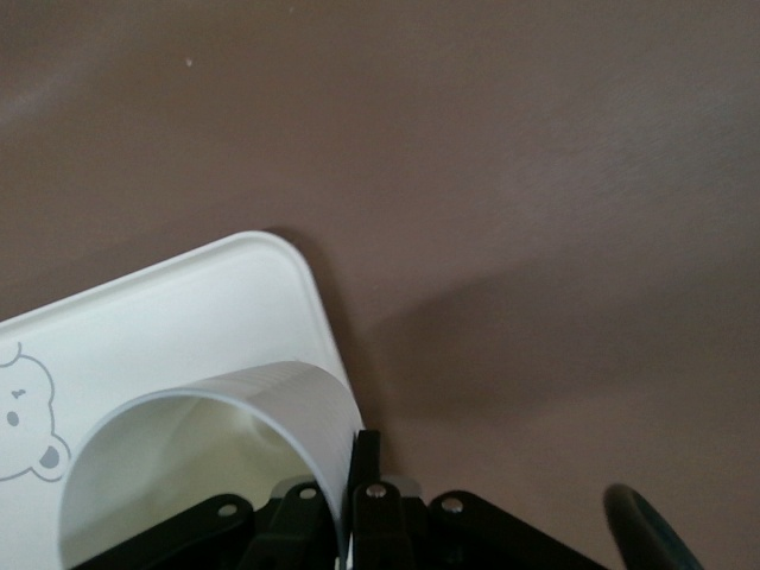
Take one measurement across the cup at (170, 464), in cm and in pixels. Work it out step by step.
Actual size ≈ 7.8 cm
Edge pixels: (69, 468), (349, 459)
Apparent size = √((349 - 69)² + (468 - 459)²) = 280 px
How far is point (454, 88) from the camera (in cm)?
23.5
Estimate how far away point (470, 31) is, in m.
0.231
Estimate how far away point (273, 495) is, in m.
0.124
